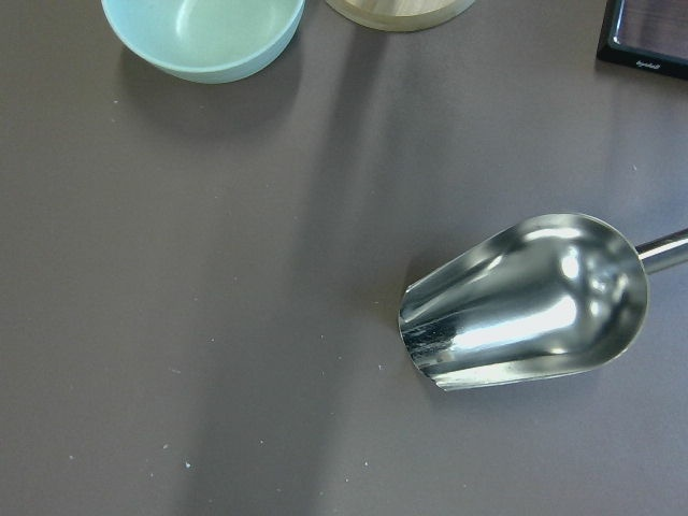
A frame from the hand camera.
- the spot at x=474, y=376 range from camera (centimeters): 32
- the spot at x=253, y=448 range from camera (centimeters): 33
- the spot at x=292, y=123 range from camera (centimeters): 36
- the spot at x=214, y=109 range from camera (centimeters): 36
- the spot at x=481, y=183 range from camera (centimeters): 35
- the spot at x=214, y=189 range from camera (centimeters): 35
